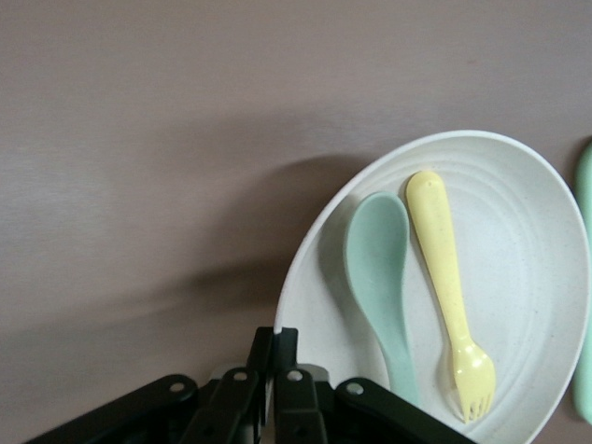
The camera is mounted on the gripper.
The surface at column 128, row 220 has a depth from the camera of 19.6 centimeters.
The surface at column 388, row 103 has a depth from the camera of 23.3 centimeters.
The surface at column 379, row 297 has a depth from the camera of 18.5 centimeters.
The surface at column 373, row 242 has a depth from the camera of 18.1 centimeters.
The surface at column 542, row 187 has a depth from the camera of 18.9 centimeters.
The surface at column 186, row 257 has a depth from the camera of 20.8 centimeters.
